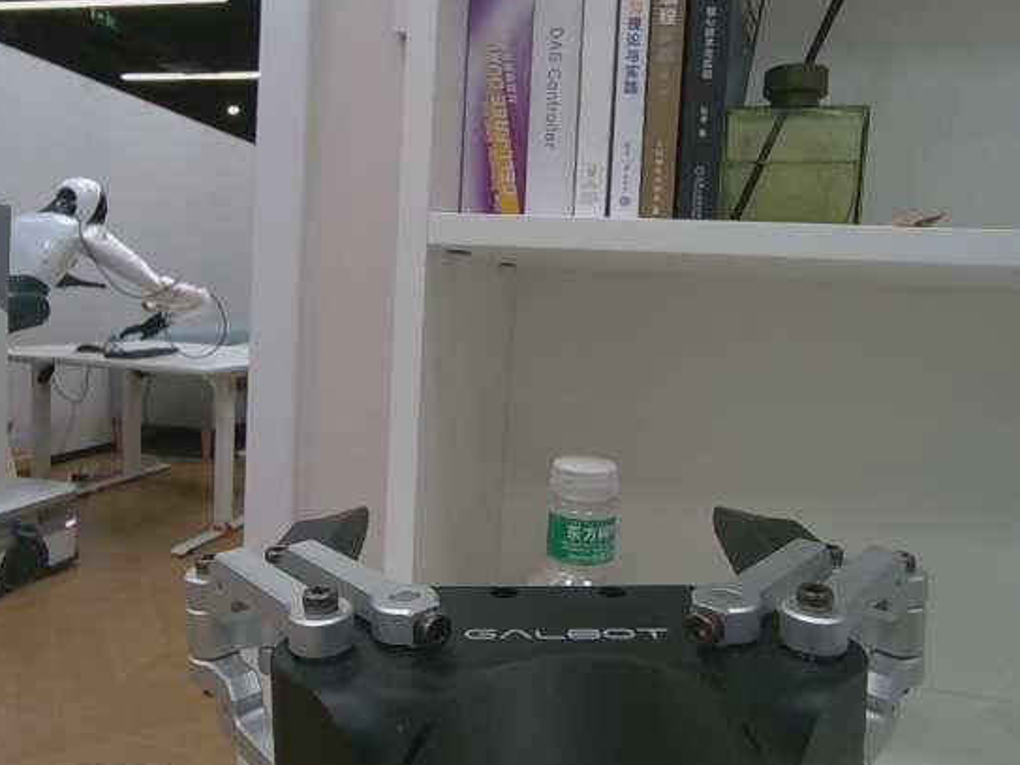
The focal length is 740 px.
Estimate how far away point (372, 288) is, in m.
0.697
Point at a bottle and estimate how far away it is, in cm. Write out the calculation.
Pixel: (583, 512)
Edge pixels: (548, 517), (614, 530)
Size in pixels = √((614 − 548)² + (530 − 517)²) = 67 px
True size ≈ 4.0 cm
Depth = focal length × true size / size in pixels = 740 × 4.0 / 67 = 44.2 cm
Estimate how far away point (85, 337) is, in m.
3.768
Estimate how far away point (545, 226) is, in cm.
40.5
